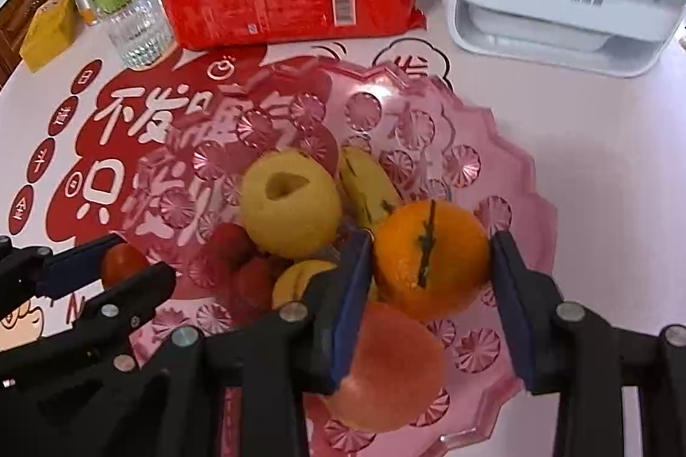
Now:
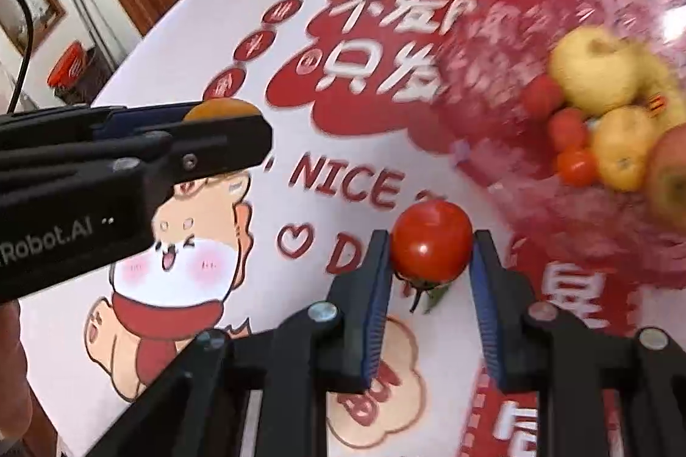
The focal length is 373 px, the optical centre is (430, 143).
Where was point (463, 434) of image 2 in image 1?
out of view
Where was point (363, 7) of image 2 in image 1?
[119, 111]
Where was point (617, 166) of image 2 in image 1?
hidden
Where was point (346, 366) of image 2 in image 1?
on the gripper
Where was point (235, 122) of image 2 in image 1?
moved
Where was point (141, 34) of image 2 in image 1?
out of view
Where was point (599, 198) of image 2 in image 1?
hidden
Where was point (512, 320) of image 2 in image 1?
on the gripper
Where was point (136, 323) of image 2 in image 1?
out of view
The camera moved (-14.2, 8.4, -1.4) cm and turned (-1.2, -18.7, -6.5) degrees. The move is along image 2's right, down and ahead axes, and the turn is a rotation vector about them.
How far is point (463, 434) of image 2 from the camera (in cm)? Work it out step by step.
In image 1: out of view, so can't triangulate
Depth ~ 16.6 cm
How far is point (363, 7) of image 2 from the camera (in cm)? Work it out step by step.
In image 1: (119, 111)
Lens distortion: too large to triangulate
Depth ~ 40.8 cm
